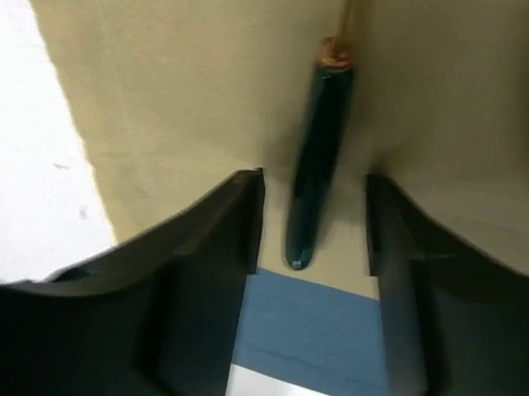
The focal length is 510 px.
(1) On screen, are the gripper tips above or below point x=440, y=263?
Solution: above
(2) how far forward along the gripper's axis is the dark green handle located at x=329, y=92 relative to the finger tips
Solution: 6 mm
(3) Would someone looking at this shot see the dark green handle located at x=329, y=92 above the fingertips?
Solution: yes
